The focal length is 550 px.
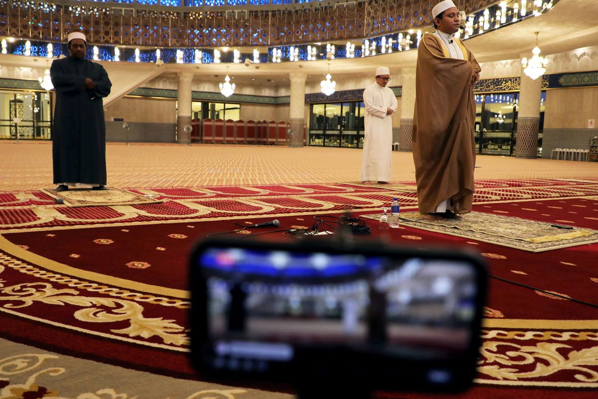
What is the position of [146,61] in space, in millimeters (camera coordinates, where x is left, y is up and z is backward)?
(5343, 4846, -19469)

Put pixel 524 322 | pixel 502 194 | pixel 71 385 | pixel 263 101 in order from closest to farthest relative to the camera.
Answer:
pixel 71 385
pixel 524 322
pixel 502 194
pixel 263 101

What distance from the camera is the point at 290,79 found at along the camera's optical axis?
22527 millimetres

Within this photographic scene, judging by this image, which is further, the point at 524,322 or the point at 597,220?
the point at 597,220

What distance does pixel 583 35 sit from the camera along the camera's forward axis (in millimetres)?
12776

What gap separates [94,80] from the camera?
453 cm

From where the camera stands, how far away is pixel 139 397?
1.20 meters

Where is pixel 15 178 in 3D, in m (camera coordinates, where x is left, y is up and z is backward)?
(3.15, 0.24, -6.14)

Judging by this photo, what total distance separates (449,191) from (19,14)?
18193mm

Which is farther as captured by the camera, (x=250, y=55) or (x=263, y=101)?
(x=263, y=101)

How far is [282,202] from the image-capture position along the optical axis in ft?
14.6

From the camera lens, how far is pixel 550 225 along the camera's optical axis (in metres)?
3.47

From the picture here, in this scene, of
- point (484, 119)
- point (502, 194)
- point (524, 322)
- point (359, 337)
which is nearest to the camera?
point (359, 337)

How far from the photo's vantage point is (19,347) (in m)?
1.44

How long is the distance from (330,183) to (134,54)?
15203 mm

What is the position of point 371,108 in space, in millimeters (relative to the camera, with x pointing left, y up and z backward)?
(-814, 1028, -6220)

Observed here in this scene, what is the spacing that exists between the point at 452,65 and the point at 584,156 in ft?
44.2

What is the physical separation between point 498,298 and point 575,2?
9.98m

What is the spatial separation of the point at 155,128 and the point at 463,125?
2212 cm

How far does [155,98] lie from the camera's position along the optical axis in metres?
24.1

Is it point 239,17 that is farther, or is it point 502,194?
point 239,17

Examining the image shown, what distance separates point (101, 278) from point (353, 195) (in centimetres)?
331

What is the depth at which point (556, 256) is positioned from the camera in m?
2.73
